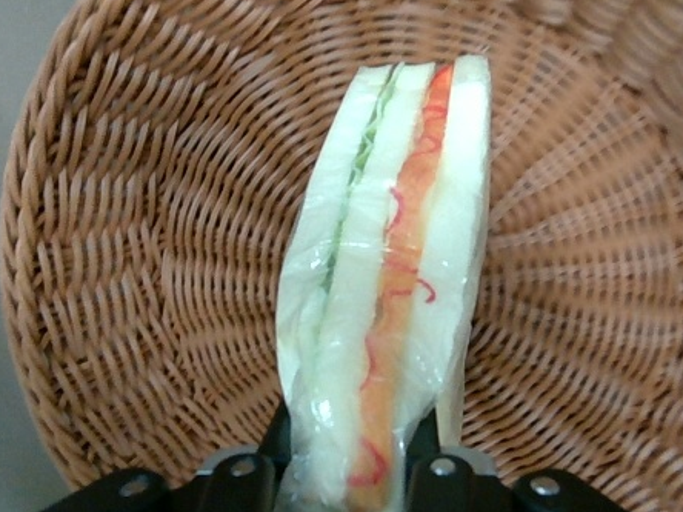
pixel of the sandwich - column 389, row 299
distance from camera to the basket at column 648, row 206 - 20.8 centimetres
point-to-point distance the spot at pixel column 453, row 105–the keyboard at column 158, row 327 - Not visible
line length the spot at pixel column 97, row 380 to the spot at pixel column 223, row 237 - 7.5 centimetres
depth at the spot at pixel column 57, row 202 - 23.4 centimetres
